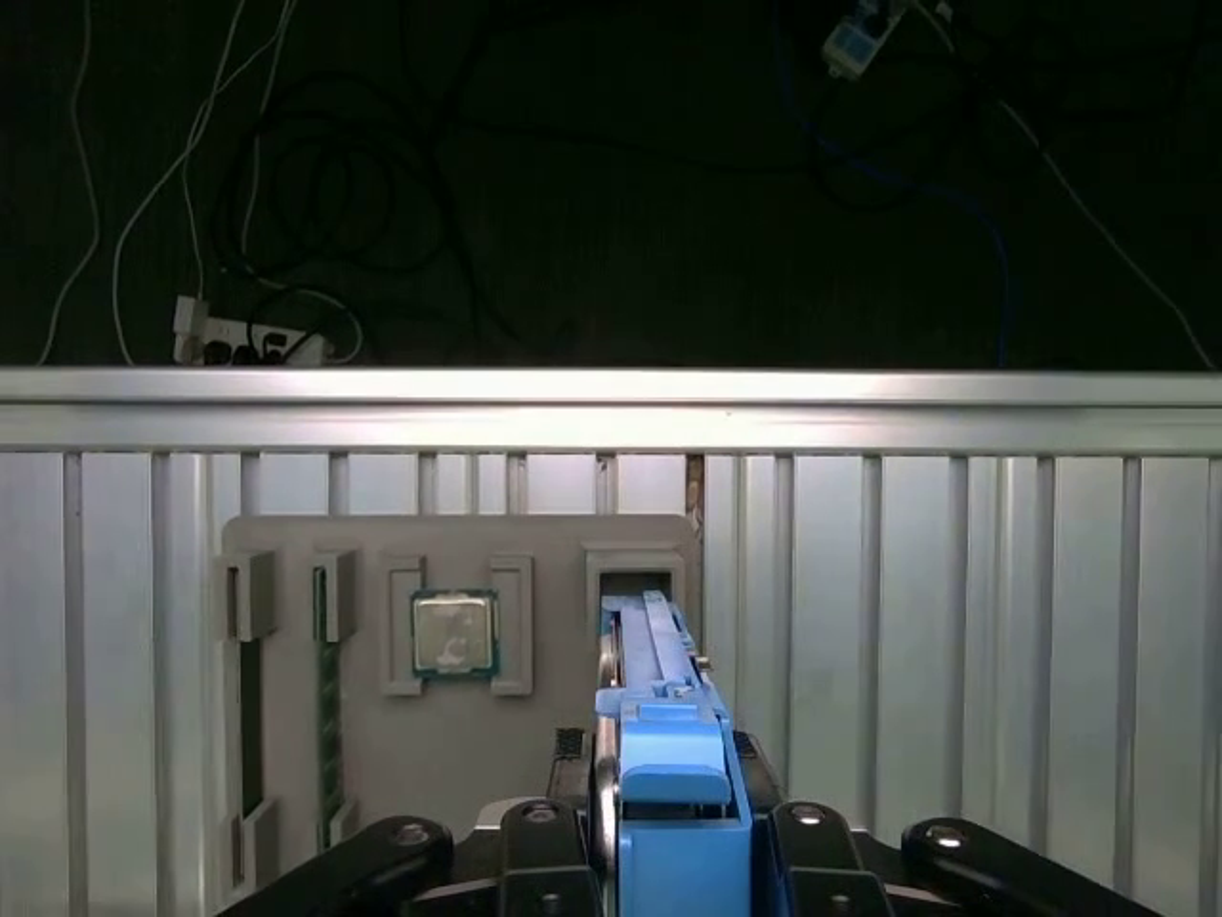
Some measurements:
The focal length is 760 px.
Query: If a scanner swept across the photo starting from its left edge, which would it reach first, the processor chip located at (453, 633) or the disk?
Result: the processor chip
Query: Of the processor chip located at (453, 633) or the disk, which would a right-moving sweep hit last?
Result: the disk
Query: If the processor chip located at (453, 633) were put where the disk is and the disk where the processor chip located at (453, 633) is, would the disk be moving away from the camera?
Result: yes
Query: Should the camera pan left to bring the grey fixture to the centre of the shot?
Result: yes
Query: Does the grey fixture fall inside the left half of the frame?
Result: yes
